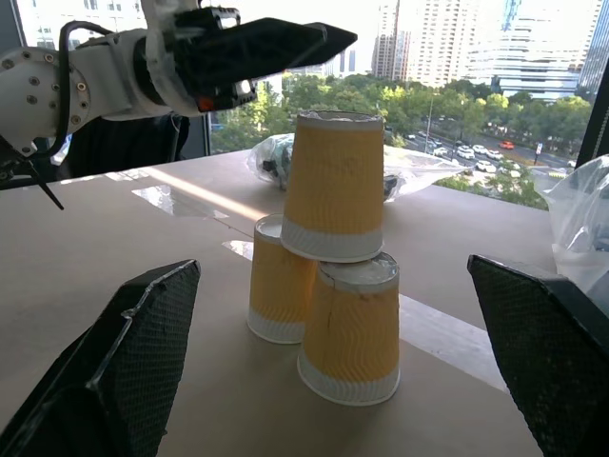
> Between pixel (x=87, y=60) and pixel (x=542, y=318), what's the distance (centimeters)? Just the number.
30.6
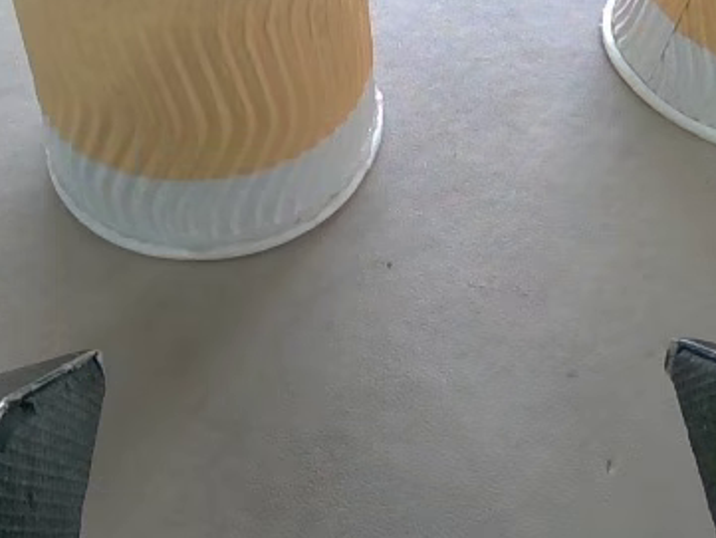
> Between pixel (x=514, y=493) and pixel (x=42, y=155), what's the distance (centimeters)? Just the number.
12.2
